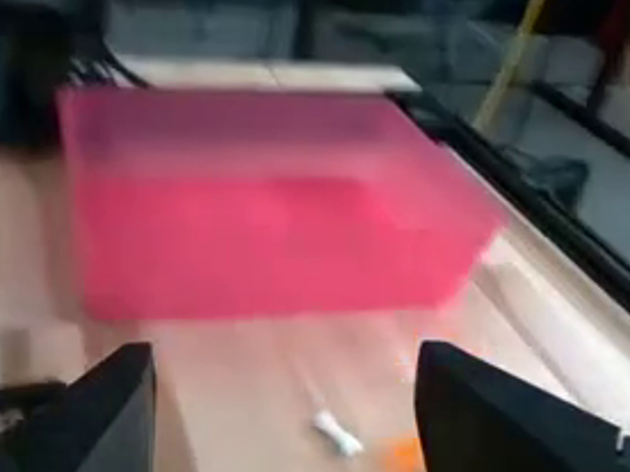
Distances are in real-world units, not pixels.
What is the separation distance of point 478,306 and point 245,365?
17.3cm

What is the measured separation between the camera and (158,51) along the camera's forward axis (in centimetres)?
307.0

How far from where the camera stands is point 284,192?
1.878ft

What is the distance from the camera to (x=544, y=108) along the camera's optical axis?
3.46 metres

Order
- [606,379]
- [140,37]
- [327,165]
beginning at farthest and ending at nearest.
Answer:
[140,37], [327,165], [606,379]

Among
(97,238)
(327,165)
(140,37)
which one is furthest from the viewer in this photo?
(140,37)

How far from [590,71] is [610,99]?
0.615 ft

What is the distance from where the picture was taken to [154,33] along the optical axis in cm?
325.2

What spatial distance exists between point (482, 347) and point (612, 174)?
270.3cm

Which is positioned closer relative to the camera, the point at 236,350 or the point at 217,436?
the point at 217,436

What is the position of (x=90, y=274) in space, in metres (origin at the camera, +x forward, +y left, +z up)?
(0.385, 0.120, -0.021)

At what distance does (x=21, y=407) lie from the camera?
0.927 feet

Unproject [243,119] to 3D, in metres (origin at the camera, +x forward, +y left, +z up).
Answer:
(0.566, 0.056, 0.089)

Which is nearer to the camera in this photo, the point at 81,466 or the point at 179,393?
the point at 81,466

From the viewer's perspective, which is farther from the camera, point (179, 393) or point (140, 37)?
point (140, 37)

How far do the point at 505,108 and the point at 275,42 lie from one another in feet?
3.44

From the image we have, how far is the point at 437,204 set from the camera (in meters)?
0.52

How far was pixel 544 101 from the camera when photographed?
354.8 centimetres

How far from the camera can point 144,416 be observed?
90 mm

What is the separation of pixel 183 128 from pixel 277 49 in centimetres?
288.4

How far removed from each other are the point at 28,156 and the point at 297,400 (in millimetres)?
297

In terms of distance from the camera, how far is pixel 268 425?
1.209 ft

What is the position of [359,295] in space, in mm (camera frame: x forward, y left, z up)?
(456, -25, -36)
